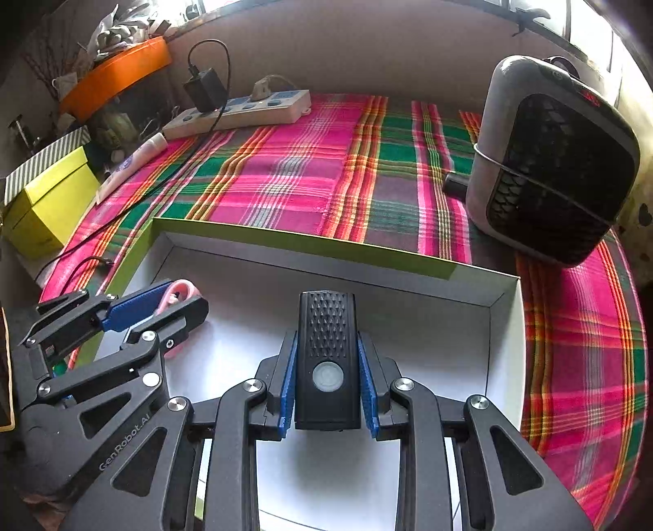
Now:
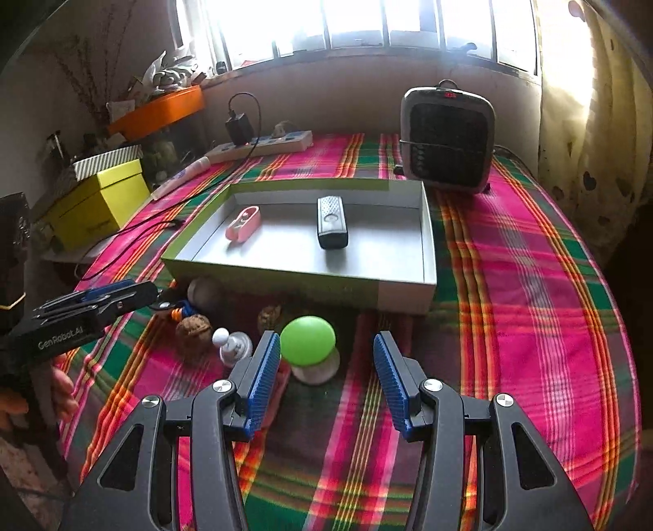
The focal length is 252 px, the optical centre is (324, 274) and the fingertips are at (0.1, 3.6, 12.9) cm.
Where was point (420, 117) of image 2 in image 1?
[535, 121]
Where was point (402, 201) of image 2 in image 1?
[464, 294]
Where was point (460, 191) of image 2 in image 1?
[549, 263]
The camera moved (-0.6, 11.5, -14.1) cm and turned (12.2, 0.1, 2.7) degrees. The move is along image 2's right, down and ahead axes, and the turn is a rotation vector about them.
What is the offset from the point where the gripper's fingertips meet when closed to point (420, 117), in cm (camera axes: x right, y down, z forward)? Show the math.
In image 1: (535, 121)
Lens distortion: too large to triangulate
Depth ≈ 23.2 cm
Right of the camera ≈ 11.1 cm
Down from the camera ≈ -18.0 cm
From the fingertips = (right, down, depth) - fingertips = (11.1, -18.0, 23.2) - (0.1, 3.6, 12.9) = (11.0, -21.6, 10.3) cm
Between the fingers? no
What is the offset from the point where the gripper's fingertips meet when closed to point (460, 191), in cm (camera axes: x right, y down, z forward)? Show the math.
In image 1: (549, 263)
Lens distortion: too large to triangulate
Depth ≈ 27.2 cm
Right of the camera ≈ 17.2 cm
Down from the camera ≈ -10.5 cm
From the fingertips = (right, down, depth) - fingertips = (17.2, -10.5, 27.2) - (0.1, 3.6, 12.9) = (17.1, -14.1, 14.3) cm
Between the fingers? no
